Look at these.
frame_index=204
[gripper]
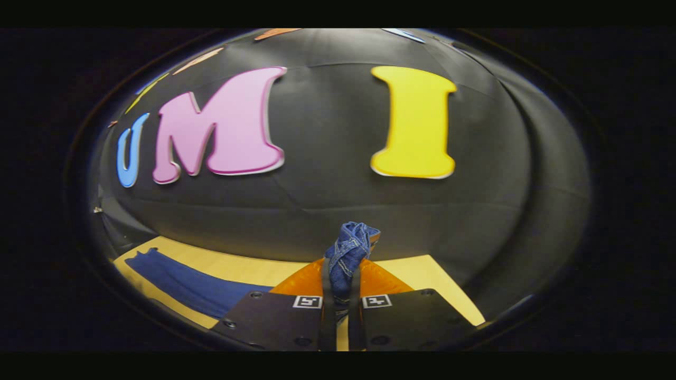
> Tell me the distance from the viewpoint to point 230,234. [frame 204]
roughly 592mm
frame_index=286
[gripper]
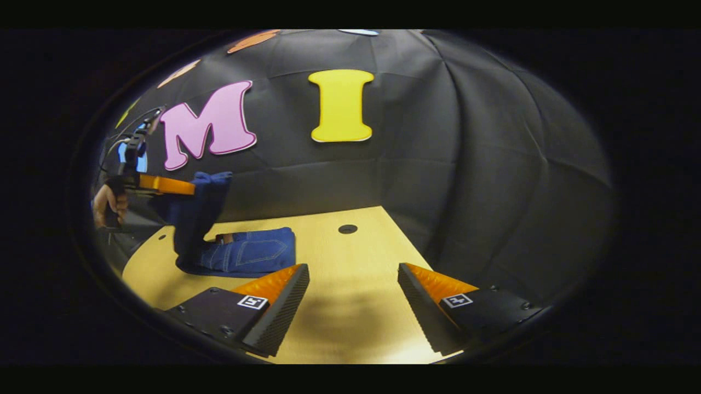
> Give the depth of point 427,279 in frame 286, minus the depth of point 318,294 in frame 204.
24mm
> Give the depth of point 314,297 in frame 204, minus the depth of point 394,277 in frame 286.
-195mm
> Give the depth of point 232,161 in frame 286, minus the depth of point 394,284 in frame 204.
273mm
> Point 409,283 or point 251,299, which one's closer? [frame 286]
point 251,299
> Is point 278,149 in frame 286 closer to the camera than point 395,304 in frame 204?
no
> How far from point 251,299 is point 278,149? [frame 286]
roughly 422mm
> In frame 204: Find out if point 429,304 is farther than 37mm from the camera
yes
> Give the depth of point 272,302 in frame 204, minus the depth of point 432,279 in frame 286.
-39mm
